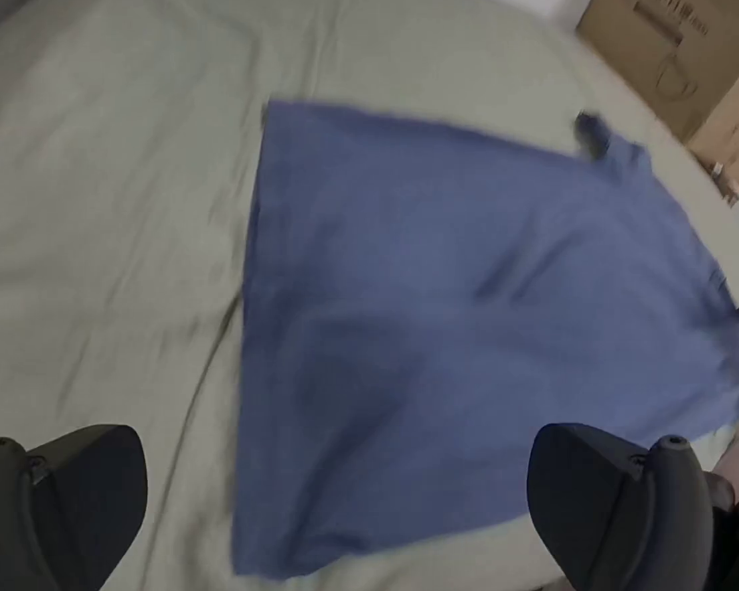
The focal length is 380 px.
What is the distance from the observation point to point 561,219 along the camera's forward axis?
35.3cm

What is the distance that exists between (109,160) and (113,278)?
11.2 cm

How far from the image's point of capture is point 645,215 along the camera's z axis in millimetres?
419

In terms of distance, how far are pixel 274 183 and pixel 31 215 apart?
195 mm

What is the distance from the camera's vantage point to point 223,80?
1.046ft

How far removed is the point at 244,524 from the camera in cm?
16.8

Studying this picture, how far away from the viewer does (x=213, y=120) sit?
289 millimetres

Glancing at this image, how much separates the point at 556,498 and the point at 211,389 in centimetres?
18.0

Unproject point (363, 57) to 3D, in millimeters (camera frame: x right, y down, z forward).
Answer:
(-2, -292, 407)

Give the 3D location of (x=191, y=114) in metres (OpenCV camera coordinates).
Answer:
(-0.158, -0.160, 0.287)

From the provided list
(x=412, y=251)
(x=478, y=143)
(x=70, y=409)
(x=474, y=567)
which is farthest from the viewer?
(x=478, y=143)

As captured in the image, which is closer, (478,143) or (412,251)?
(412,251)

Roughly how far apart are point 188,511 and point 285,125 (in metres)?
0.302

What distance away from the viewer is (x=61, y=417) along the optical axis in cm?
16.1

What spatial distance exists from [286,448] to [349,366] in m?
0.061

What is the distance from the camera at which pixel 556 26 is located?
0.884m

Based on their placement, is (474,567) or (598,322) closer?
(474,567)

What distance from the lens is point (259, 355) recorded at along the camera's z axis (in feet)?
0.703

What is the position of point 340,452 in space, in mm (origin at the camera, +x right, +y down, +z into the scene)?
(-15, 87, 200)

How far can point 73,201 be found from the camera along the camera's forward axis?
218 millimetres

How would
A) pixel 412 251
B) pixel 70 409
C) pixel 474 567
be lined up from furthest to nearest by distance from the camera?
pixel 412 251
pixel 474 567
pixel 70 409

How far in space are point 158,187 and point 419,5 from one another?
0.626 meters

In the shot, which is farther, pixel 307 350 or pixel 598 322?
pixel 598 322
